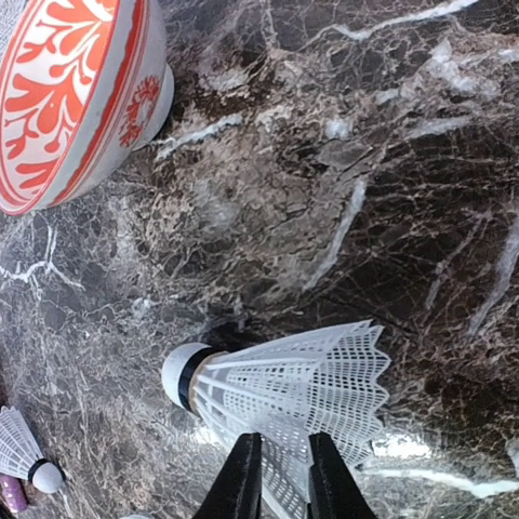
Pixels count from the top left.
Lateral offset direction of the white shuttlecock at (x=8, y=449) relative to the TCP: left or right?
left
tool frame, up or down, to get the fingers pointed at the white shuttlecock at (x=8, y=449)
down
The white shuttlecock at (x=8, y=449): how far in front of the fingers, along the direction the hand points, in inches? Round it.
approximately 3 in
